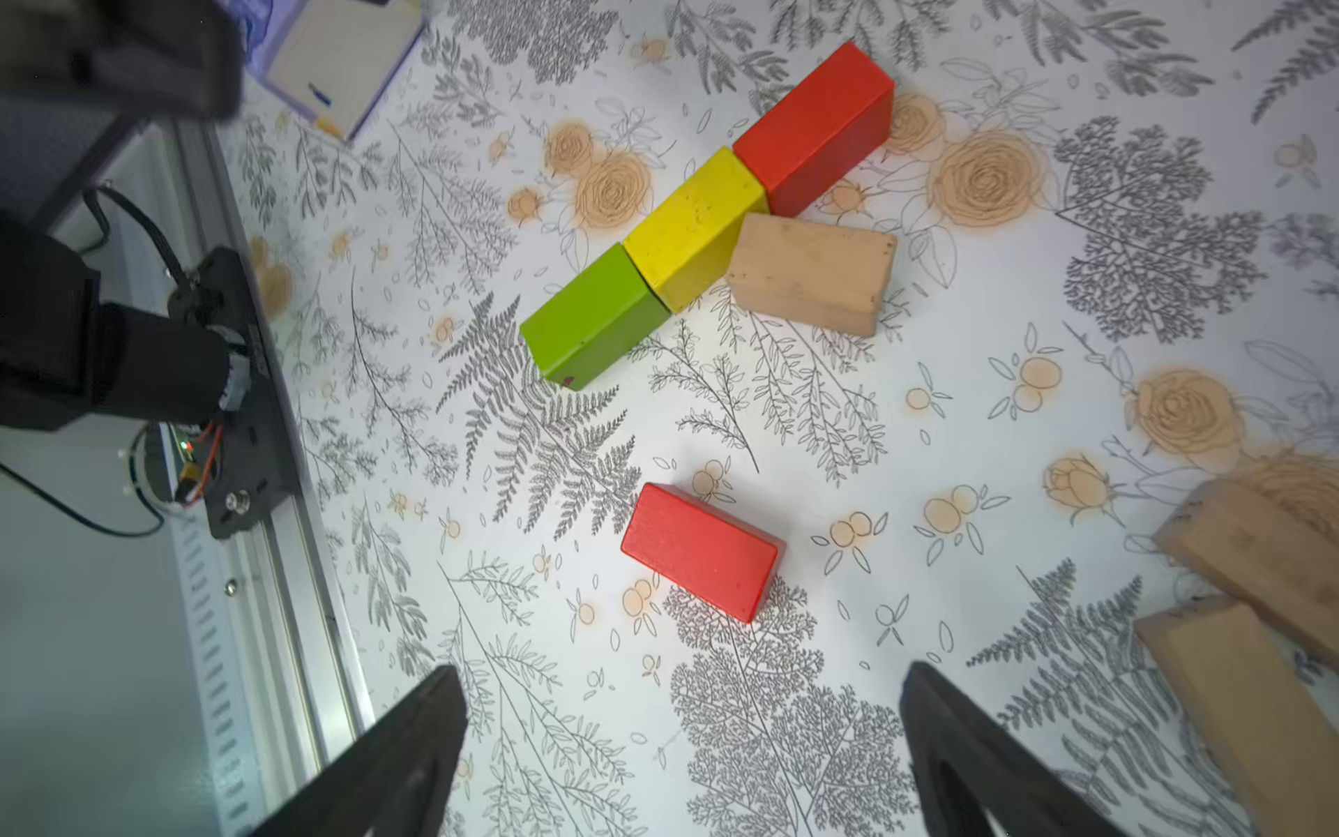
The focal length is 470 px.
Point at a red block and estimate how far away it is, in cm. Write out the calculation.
Pixel: (830, 123)
Edge pixels: (786, 95), (851, 168)
Apparent size = √((851 − 786)² + (168 − 95)²) = 98 px
Real size ≈ 4.1 cm
Distance = focal length × real size / apparent size = 470 × 4.1 / 98 = 19.7 cm
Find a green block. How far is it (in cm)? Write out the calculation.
Pixel: (597, 318)
Edge pixels: (537, 365), (643, 281)
Apparent size = √((643 − 537)² + (365 − 281)²) = 135 px
Real size ≈ 6.3 cm
Distance = focal length × real size / apparent size = 470 × 6.3 / 135 = 21.9 cm
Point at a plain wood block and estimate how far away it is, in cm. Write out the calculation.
Pixel: (806, 271)
Edge pixels: (734, 252), (885, 288)
Apparent size = √((885 − 734)² + (288 − 252)²) = 155 px
Real size ≈ 6.2 cm
Distance = focal length × real size / apparent size = 470 × 6.2 / 155 = 18.8 cm
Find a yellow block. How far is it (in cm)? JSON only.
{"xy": [681, 245], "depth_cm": 21.0}
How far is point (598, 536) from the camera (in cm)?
23.2
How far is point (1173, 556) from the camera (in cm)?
15.5
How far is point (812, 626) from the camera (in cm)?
19.2
